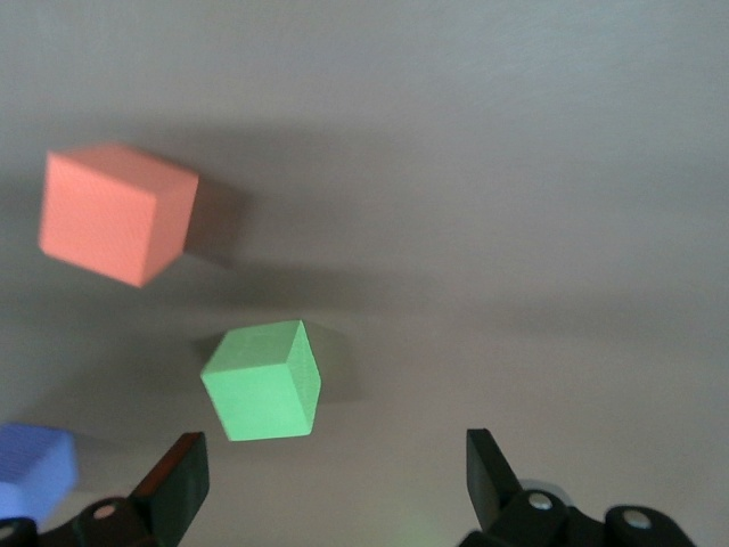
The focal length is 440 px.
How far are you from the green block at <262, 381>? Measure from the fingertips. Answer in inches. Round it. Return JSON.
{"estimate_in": 5}
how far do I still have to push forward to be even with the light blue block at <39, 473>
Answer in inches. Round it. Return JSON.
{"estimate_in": 7}
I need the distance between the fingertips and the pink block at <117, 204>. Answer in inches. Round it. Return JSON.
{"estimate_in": 7}
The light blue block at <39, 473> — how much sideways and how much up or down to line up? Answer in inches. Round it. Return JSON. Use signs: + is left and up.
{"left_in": 10, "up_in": -5}
